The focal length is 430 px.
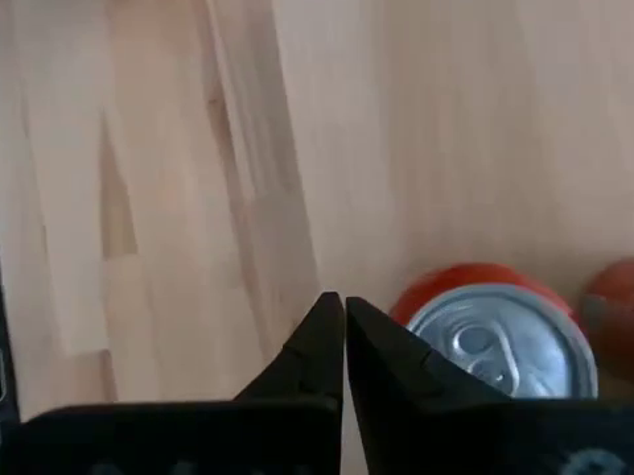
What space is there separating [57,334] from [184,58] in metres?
0.245

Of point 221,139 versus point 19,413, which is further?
point 19,413

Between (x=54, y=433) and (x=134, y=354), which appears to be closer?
(x=54, y=433)

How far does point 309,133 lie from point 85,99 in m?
0.214

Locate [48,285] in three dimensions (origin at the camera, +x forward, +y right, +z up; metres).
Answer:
(0.350, -0.223, -0.040)

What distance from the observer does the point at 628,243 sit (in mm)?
223

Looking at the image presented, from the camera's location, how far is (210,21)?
32.8 centimetres

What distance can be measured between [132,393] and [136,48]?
275mm

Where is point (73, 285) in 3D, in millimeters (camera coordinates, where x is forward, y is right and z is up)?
(345, -199, -39)

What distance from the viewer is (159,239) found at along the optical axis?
1.083 ft

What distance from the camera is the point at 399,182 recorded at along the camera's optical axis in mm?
249

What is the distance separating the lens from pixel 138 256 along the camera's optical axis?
1.094 feet

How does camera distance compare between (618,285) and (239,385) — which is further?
(239,385)

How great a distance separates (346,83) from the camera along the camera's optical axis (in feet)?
0.844

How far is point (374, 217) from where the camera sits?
0.826 ft

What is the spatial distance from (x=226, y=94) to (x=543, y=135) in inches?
8.58

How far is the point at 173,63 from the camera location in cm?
33.3
